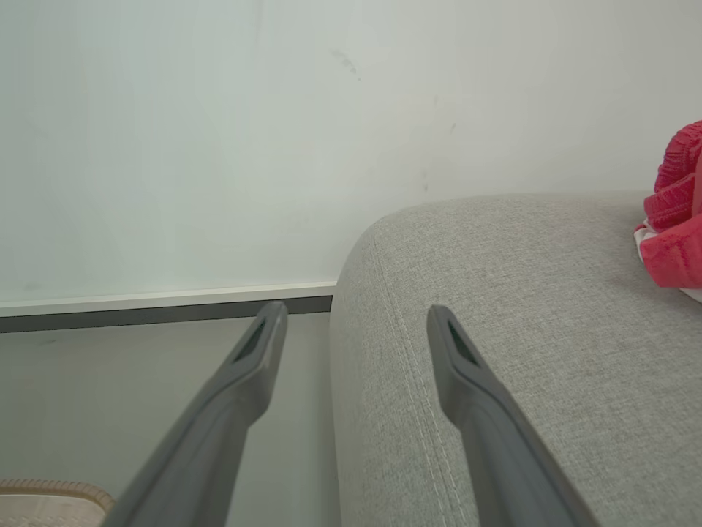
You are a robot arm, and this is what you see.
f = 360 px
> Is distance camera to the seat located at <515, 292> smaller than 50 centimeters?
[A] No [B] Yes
B
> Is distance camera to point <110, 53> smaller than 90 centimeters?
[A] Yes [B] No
A
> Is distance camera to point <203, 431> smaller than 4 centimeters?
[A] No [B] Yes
A
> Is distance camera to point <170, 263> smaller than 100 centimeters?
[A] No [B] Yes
B
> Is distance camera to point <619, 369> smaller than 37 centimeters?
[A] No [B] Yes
B
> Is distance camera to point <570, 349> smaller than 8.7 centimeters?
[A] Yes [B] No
B
